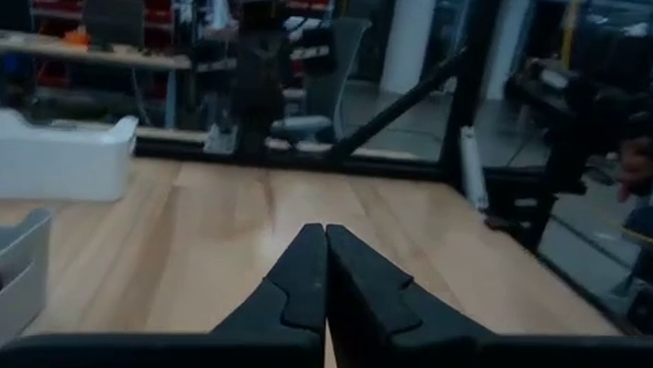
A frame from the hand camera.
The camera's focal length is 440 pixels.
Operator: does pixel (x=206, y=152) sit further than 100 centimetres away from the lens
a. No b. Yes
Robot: a
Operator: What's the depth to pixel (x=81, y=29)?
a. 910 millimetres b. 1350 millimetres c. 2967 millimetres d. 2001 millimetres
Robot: c
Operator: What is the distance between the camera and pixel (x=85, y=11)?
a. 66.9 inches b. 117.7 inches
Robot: b
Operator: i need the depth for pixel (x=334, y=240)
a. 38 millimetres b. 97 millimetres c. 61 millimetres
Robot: b
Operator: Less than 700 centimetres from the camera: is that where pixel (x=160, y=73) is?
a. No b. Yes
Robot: b
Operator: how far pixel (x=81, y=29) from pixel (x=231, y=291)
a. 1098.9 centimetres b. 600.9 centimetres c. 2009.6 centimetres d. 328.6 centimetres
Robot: d
